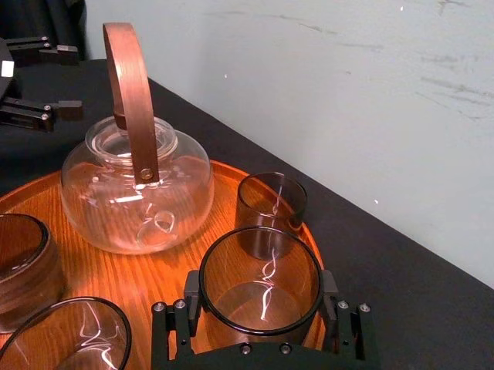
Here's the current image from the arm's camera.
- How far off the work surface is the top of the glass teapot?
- 18.4 cm
